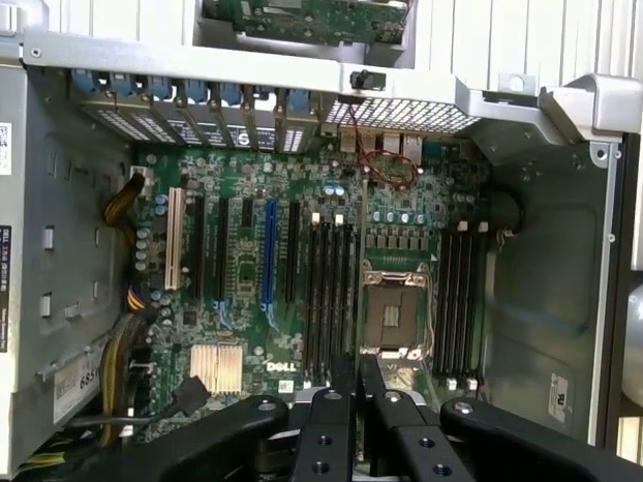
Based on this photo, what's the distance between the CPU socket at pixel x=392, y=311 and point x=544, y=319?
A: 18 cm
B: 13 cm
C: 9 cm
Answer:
B
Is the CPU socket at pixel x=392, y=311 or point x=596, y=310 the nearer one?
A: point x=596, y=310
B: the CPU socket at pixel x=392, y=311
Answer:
A
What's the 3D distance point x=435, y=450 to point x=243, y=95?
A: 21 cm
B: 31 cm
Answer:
A
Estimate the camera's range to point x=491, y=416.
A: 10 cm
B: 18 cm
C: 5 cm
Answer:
A
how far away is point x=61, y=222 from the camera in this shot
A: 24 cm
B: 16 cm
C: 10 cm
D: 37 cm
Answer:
A
